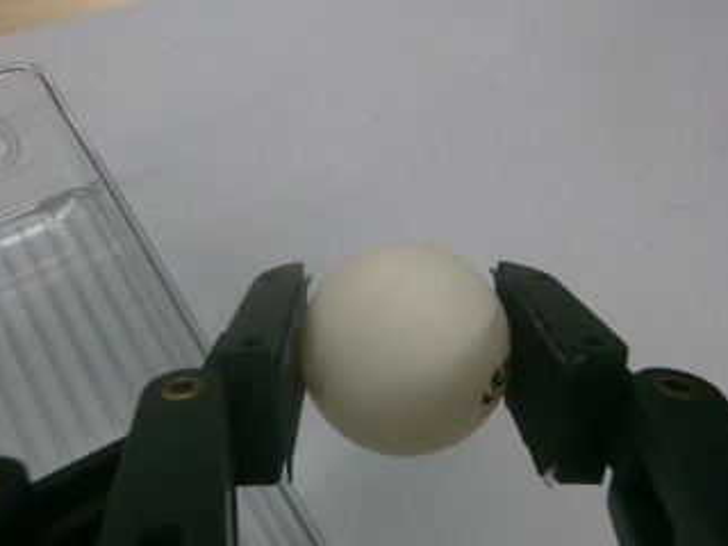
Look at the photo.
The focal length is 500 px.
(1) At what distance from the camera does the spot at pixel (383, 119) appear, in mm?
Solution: 301
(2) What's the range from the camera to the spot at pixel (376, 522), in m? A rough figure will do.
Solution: 0.20
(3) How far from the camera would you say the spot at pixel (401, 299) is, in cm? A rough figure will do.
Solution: 7
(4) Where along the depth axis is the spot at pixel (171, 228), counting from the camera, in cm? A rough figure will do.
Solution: 24
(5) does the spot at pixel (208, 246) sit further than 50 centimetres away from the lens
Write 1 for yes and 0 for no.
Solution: 0
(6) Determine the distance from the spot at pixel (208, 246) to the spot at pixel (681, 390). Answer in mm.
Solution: 213
